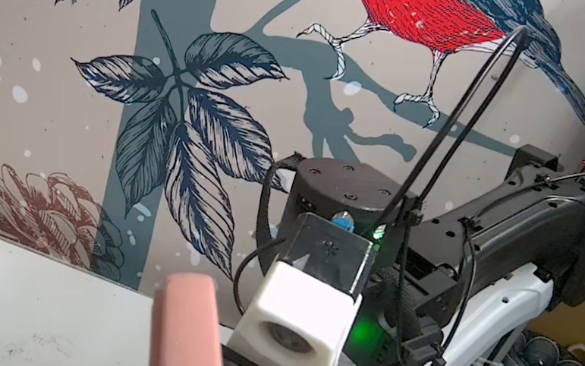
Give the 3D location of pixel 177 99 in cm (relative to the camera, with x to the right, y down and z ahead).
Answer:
(-15.8, -10.4, 68.1)

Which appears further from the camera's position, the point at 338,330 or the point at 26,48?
the point at 26,48

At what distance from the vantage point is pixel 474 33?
665mm

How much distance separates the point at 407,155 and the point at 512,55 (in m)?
0.151

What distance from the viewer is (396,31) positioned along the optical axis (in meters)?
0.659

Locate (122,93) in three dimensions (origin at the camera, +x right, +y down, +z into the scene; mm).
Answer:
(-234, -114, 677)

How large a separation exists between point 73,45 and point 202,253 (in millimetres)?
333

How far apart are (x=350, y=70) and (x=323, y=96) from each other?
4.2cm

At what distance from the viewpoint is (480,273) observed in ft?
1.299

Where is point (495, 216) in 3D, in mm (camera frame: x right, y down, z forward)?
(148, 25, 431)

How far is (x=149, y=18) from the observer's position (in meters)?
0.644

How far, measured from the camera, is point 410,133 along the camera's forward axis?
70.4cm

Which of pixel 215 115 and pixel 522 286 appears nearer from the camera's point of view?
pixel 522 286

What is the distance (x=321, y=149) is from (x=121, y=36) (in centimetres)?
29.7

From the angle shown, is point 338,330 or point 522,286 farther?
point 522,286

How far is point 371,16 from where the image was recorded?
25.63 inches

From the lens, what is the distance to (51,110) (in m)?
0.687

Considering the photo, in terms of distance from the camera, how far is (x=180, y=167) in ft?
2.344

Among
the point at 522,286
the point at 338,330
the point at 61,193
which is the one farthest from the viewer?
the point at 61,193

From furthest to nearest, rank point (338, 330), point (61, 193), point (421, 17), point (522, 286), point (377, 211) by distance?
point (61, 193)
point (421, 17)
point (522, 286)
point (377, 211)
point (338, 330)

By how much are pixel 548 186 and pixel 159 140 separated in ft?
1.491

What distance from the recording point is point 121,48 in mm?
657

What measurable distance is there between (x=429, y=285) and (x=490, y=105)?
0.396m
